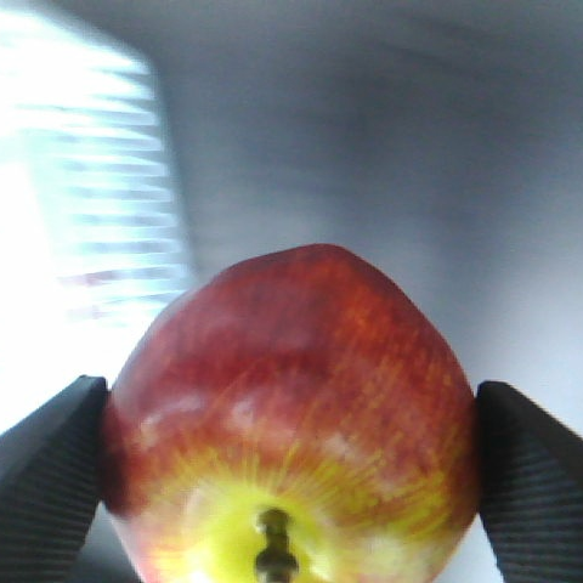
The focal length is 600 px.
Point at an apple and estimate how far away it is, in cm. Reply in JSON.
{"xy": [289, 422], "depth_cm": 8.4}
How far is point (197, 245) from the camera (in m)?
0.32
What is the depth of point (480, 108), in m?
0.28
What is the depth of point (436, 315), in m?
0.30
